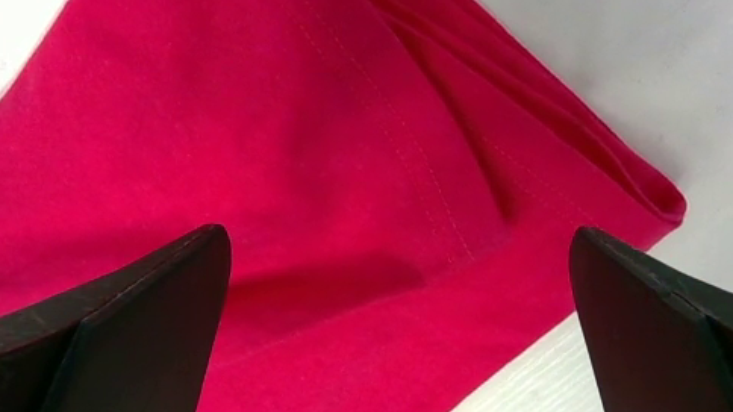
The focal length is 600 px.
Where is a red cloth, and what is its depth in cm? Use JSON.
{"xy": [262, 70], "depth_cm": 17.1}
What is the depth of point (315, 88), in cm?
17.3
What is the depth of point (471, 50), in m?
0.165
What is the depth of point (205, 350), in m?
0.132
